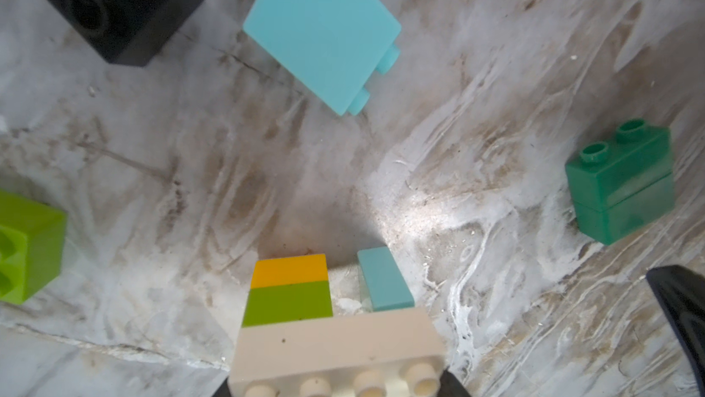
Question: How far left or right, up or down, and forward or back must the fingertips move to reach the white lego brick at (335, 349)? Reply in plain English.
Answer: Move 2 millimeters to the left, 18 millimeters up and 1 millimeter back.

